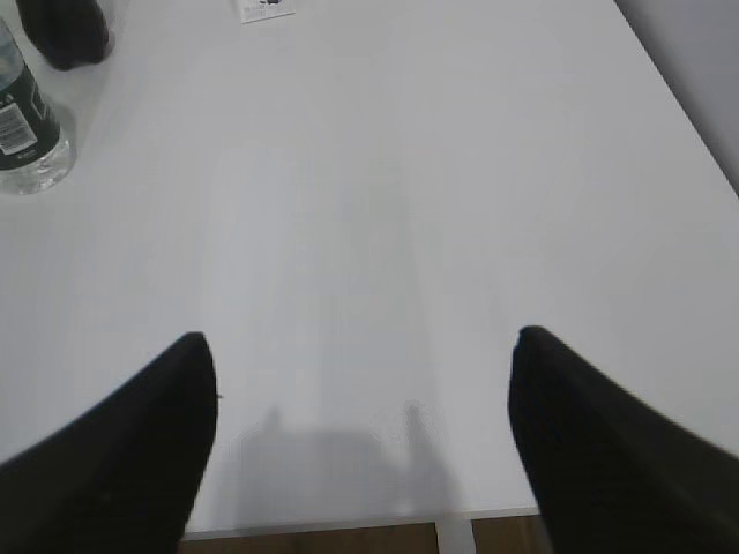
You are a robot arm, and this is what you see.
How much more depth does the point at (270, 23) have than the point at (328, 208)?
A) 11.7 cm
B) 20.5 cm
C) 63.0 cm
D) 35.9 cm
A
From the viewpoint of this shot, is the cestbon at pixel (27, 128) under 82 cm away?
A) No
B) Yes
B
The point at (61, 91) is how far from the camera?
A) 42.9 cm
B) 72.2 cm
A
